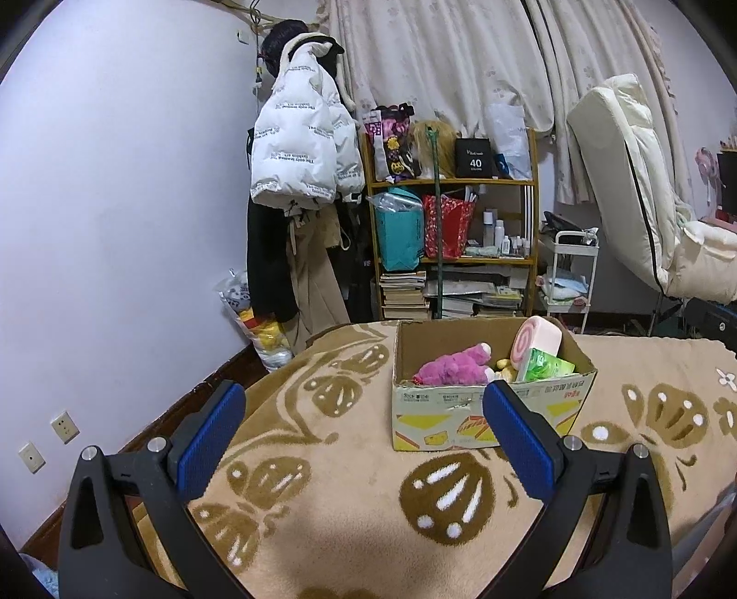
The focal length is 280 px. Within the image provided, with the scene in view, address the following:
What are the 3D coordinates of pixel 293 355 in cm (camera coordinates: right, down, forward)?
(-31.6, 24.4, 122.0)

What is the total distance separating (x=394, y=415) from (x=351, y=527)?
13.5 centimetres

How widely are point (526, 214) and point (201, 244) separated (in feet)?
4.684

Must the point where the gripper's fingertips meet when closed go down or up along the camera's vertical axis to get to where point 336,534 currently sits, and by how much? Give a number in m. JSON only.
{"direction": "down", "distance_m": 0.204}

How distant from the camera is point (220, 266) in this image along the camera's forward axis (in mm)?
1097

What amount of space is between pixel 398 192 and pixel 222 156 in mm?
791

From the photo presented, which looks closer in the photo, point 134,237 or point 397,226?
point 134,237

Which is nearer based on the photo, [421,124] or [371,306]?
[421,124]

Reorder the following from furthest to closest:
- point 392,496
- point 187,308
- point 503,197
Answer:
point 503,197
point 187,308
point 392,496

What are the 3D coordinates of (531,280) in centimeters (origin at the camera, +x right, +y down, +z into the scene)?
(70.2, -8.2, 104.5)

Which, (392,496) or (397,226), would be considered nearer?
(392,496)

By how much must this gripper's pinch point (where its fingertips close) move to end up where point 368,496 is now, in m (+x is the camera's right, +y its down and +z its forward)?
(0.005, 0.182, 0.129)

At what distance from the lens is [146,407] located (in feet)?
2.548

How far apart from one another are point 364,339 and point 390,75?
3.966ft

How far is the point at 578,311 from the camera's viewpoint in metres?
0.858

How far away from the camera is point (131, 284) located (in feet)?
2.399

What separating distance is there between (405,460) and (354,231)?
3.696 ft

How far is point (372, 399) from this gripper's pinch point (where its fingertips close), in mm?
312

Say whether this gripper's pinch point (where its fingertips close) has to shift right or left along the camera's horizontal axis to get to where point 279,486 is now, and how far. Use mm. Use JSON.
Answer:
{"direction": "left", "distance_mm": 104}

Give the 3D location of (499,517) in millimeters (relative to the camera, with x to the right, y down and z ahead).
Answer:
(142, 228, 207)

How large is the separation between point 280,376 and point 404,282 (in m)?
0.754

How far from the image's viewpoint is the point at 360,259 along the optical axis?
1.285 meters

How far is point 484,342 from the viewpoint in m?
0.388

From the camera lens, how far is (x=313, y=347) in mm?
624

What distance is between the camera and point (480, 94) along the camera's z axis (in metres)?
0.927

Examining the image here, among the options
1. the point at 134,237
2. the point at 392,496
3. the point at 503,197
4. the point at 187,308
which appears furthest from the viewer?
the point at 503,197

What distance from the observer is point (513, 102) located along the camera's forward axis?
86.8 centimetres
